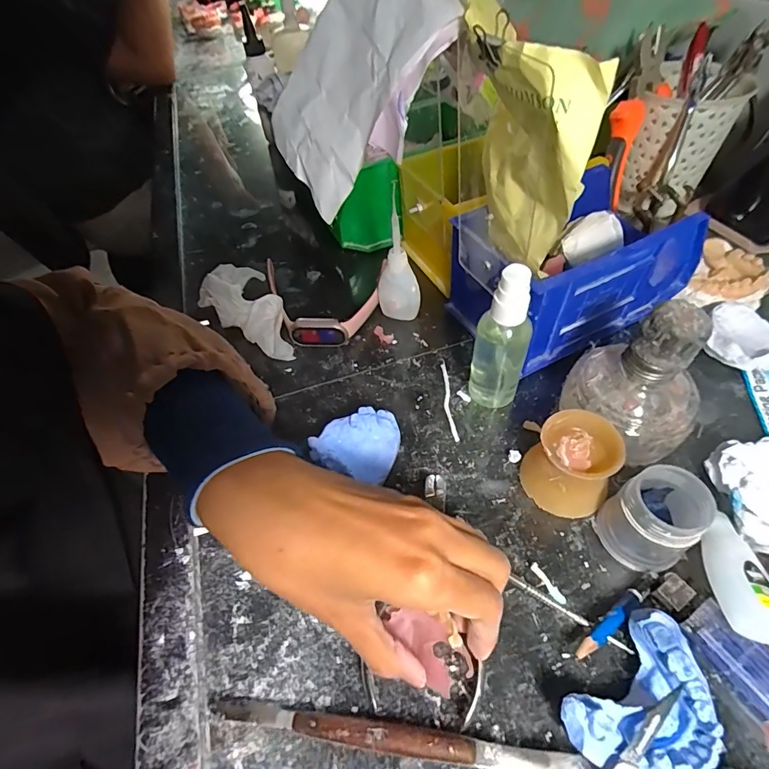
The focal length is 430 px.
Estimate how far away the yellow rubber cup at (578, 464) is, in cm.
26.2
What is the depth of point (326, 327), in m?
0.38
